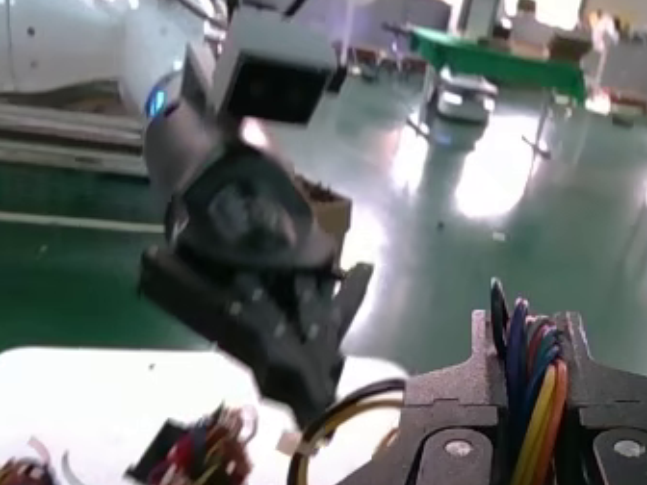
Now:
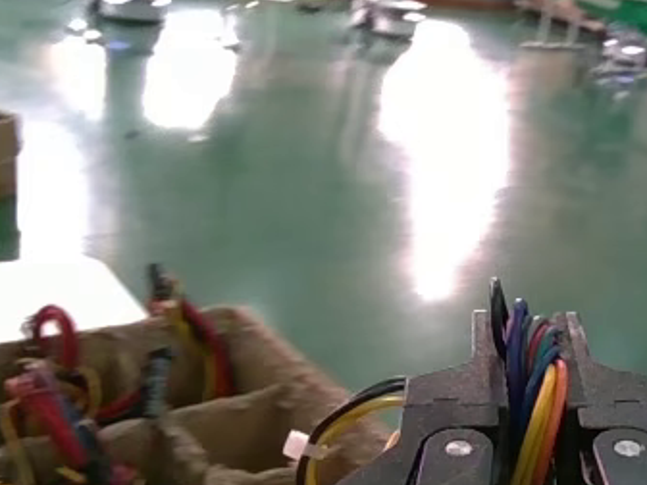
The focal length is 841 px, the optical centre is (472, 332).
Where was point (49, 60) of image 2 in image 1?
[383, 148]
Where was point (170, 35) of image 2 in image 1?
[490, 135]
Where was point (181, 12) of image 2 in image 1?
[504, 115]
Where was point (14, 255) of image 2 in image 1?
hidden
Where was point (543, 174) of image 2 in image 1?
out of view
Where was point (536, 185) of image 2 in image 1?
out of view
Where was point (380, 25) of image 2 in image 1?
out of view
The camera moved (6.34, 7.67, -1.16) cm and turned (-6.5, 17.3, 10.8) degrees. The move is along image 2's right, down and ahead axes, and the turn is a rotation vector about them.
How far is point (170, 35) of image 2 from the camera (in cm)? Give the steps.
In image 1: (490, 135)
Lens distortion: small
With the camera's turn undone = (490, 135) rotated by (6.5, -17.3, -10.8) degrees = (176, 44)
Shift in y = 44 - 35 = 9 px, too small to triangulate
Depth: about 564.0 cm
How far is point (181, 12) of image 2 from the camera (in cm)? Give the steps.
In image 1: (504, 115)
Lens distortion: small
With the camera's turn undone = (504, 115) rotated by (6.5, -17.3, -10.8) degrees = (187, 20)
Shift in y = 20 - 12 = 8 px, too small to triangulate
Depth: about 624.0 cm
